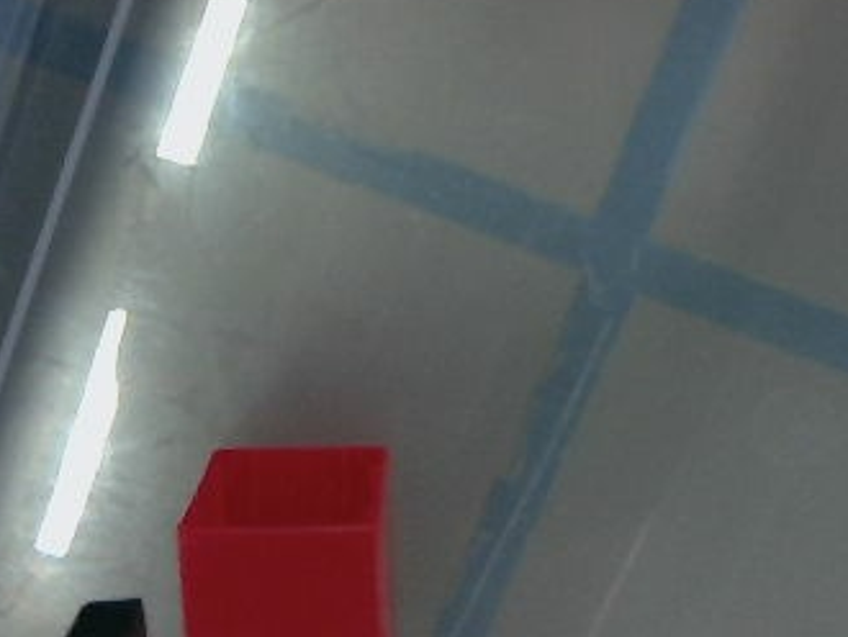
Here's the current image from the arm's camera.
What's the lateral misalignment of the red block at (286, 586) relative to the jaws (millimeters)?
The side-to-side move that centers the gripper on the red block at (286, 586) is 31 mm to the left.
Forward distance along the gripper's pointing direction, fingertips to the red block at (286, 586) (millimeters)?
The approach-axis offset between the TCP and the red block at (286, 586) is 16 mm.
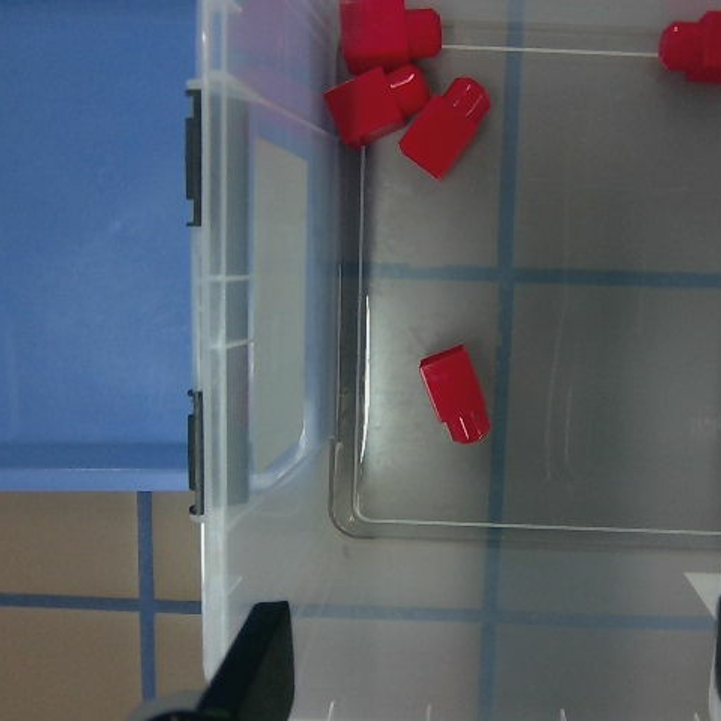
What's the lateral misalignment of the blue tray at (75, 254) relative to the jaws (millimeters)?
The side-to-side move that centers the gripper on the blue tray at (75, 254) is 250 mm to the left.
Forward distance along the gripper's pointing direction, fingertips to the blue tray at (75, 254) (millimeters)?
The approach-axis offset between the TCP and the blue tray at (75, 254) is 293 mm.
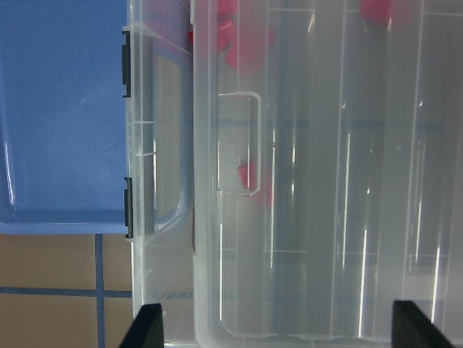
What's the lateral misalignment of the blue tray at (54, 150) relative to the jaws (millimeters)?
The side-to-side move that centers the gripper on the blue tray at (54, 150) is 259 mm to the left.
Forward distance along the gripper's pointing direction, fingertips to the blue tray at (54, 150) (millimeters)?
The approach-axis offset between the TCP and the blue tray at (54, 150) is 327 mm.
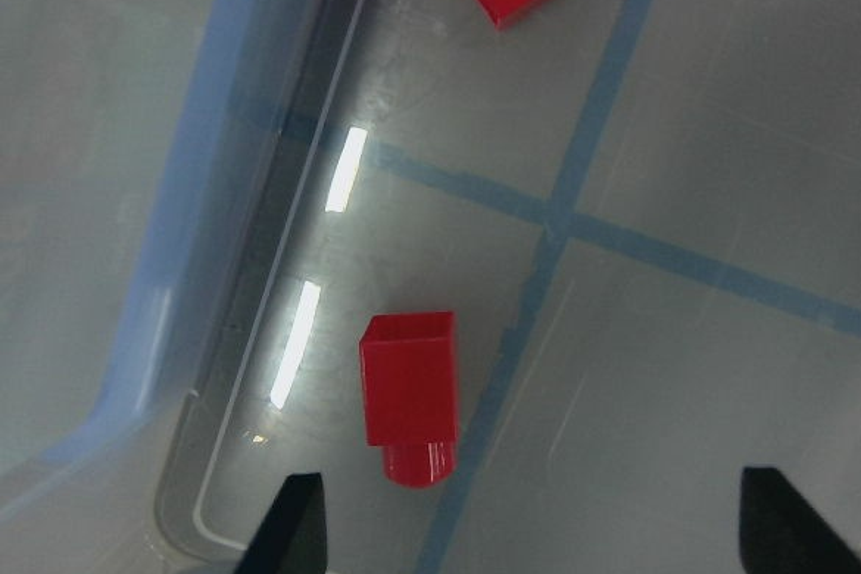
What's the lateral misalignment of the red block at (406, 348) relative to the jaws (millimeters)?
The side-to-side move that centers the gripper on the red block at (406, 348) is 35 mm to the left.
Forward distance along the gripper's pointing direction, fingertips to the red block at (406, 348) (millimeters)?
The approach-axis offset between the TCP and the red block at (406, 348) is 62 mm.
